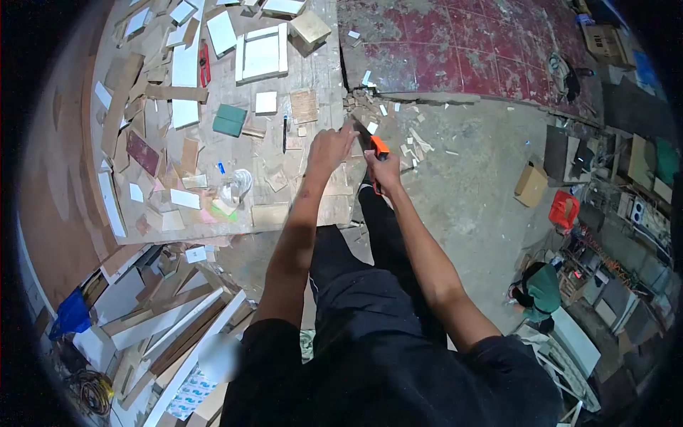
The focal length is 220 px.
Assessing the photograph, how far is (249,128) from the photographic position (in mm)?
493

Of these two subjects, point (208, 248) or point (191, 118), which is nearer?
point (191, 118)

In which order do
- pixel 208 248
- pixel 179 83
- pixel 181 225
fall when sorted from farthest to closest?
pixel 208 248 > pixel 181 225 > pixel 179 83

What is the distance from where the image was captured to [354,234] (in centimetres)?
145.0

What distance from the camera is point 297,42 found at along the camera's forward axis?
405 mm

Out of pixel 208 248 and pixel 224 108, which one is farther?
pixel 208 248

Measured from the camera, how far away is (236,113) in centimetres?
45.8

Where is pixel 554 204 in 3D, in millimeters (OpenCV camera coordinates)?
(2007, -160, 1485)

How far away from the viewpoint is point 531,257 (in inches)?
69.25

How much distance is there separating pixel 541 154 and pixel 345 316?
1.968 meters

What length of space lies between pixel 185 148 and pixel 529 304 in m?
2.849

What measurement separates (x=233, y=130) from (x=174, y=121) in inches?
8.64

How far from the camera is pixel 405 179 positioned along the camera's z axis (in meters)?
1.337

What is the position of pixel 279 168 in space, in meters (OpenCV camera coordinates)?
(-0.198, -0.140, 0.553)

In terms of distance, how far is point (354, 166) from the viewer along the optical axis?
1.296m

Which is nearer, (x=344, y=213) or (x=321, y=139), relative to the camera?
(x=321, y=139)

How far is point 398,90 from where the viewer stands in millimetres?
987

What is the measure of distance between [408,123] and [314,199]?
3.277ft

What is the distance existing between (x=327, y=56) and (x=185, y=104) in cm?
41.8

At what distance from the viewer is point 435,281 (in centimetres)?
38.6

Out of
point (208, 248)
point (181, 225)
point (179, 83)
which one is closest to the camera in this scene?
point (179, 83)

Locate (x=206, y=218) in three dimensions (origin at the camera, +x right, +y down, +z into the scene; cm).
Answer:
(-47.2, -0.9, 59.0)

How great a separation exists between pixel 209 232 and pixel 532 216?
2355 millimetres
